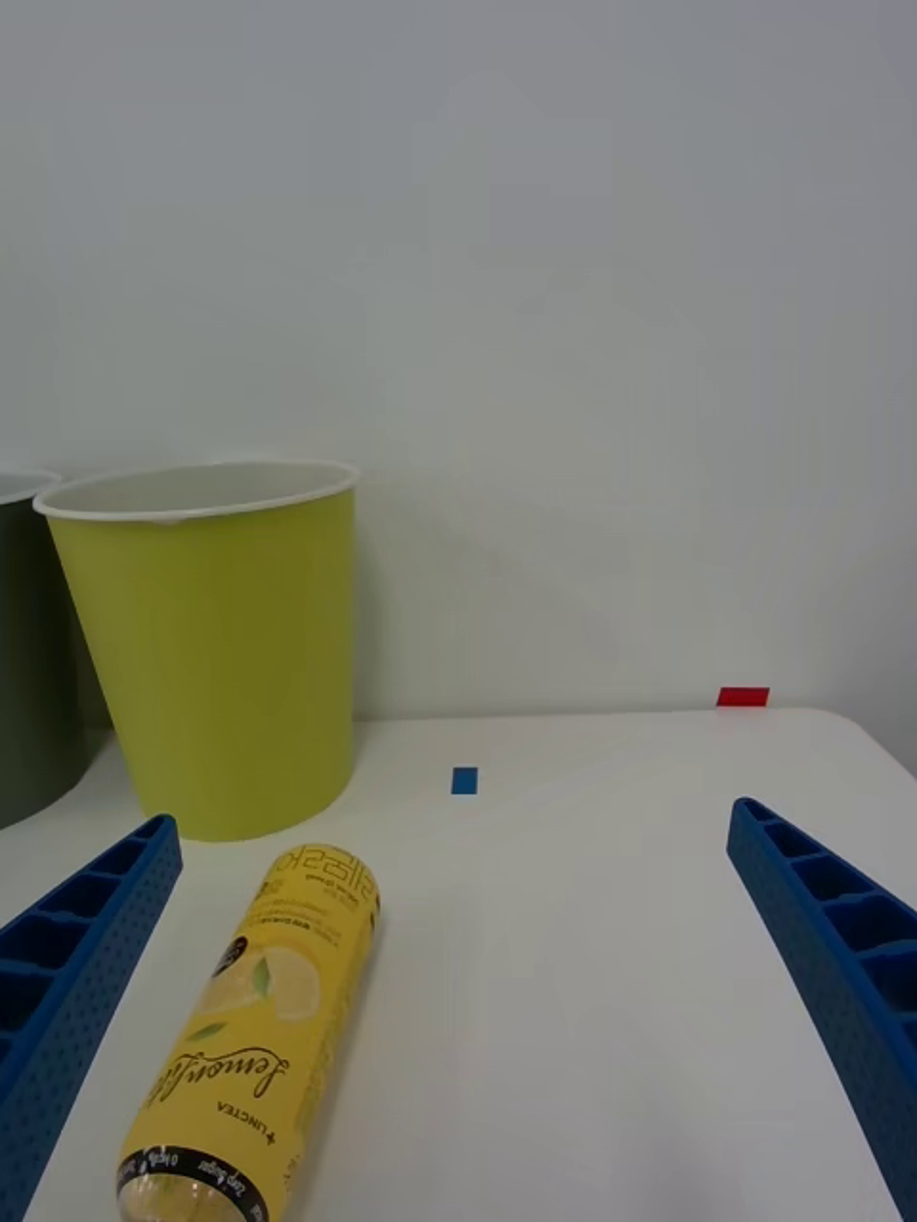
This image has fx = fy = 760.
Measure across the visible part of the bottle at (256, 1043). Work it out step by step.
Real span: about 6.3 cm
Opposite edges: (190, 1019), (333, 1071)
Apparent span = sqrt((333 - 190)^2 + (1071 - 1019)^2) = 152 px
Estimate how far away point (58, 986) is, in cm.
9.7
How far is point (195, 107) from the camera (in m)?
0.493
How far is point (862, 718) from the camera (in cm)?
66.5
